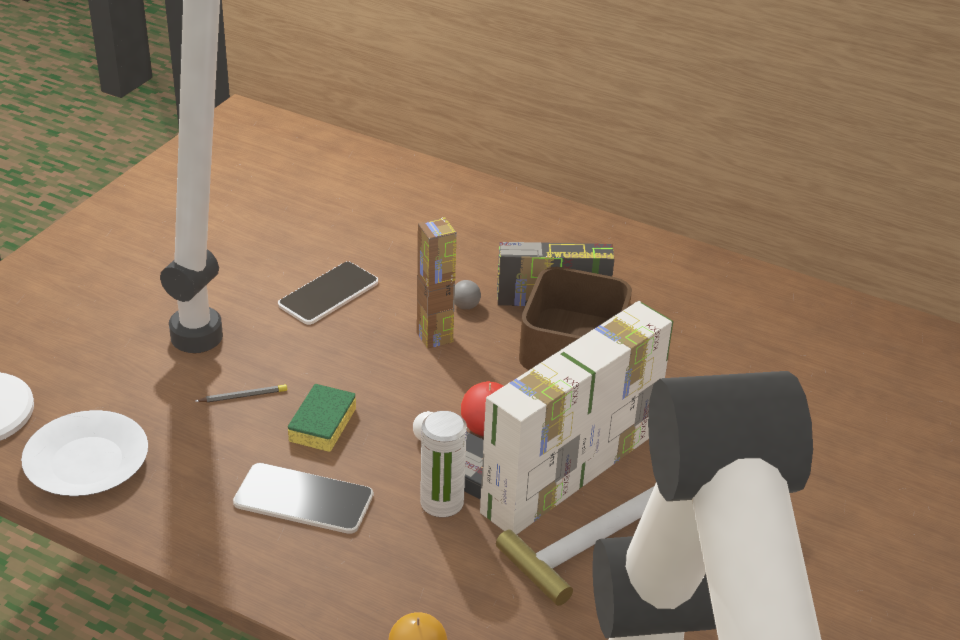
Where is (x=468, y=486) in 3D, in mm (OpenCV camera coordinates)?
(-14, 206, 1760)

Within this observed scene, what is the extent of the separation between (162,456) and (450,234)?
0.469m

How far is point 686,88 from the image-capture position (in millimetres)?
2083

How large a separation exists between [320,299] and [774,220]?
2.255ft

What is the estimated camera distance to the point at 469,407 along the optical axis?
1817mm

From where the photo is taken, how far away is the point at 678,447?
108.8cm

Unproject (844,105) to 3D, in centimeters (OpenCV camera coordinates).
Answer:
(50.7, -29.8, 197.7)

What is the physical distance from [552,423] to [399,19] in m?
0.883

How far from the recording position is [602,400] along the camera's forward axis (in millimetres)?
1713

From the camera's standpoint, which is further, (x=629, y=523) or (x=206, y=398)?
(x=206, y=398)

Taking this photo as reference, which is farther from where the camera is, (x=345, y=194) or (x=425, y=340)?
(x=345, y=194)

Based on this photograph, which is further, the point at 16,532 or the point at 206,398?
the point at 16,532

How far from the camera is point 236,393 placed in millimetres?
1887

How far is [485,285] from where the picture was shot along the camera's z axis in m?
2.108

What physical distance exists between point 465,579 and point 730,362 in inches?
21.67

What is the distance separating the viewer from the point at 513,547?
166.7 cm

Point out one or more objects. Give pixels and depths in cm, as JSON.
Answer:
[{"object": "can", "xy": [443, 463], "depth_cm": 167.3}, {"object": "pencil", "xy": [243, 393], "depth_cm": 188.8}]

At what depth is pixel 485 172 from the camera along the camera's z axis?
2350 millimetres
